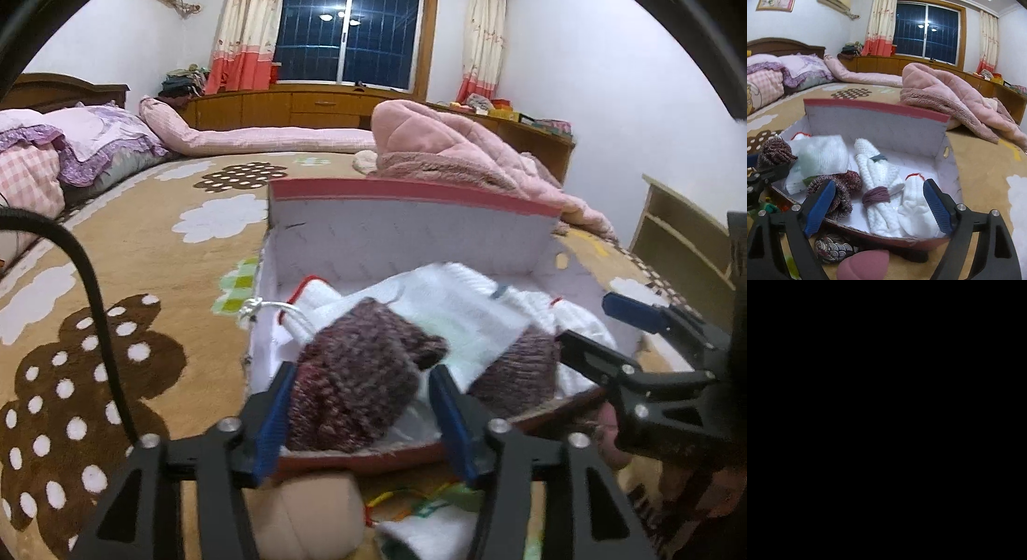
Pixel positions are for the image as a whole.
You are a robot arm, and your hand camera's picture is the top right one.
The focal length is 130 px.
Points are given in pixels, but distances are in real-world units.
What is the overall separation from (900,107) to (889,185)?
11.6 cm

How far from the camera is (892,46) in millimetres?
2185

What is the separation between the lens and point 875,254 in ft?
0.27

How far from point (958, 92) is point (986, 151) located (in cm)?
25.7

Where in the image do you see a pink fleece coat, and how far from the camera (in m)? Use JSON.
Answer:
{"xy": [955, 103], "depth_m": 0.337}

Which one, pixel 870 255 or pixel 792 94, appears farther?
pixel 792 94

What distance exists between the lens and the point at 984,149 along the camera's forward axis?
0.957 feet

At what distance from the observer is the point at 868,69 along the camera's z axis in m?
2.12

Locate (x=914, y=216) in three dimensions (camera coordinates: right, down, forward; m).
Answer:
(0.029, 0.078, 0.119)

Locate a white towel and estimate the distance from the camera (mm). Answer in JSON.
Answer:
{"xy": [821, 153], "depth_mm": 152}

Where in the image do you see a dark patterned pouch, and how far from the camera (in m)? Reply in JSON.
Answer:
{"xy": [834, 250], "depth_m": 0.077}

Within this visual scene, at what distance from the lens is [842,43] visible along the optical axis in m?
2.04

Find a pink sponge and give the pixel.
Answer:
[862, 267]

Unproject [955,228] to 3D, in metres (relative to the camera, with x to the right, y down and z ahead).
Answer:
(0.039, 0.048, 0.054)

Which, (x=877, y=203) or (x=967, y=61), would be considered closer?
(x=877, y=203)

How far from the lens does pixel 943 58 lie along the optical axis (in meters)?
2.16

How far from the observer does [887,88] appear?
0.87 m

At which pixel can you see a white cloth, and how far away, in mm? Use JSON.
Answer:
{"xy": [914, 204], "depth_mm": 128}

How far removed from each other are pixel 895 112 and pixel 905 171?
94 millimetres

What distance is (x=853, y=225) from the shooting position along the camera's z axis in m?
0.12

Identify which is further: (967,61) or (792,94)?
(967,61)

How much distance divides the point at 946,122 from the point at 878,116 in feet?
0.36
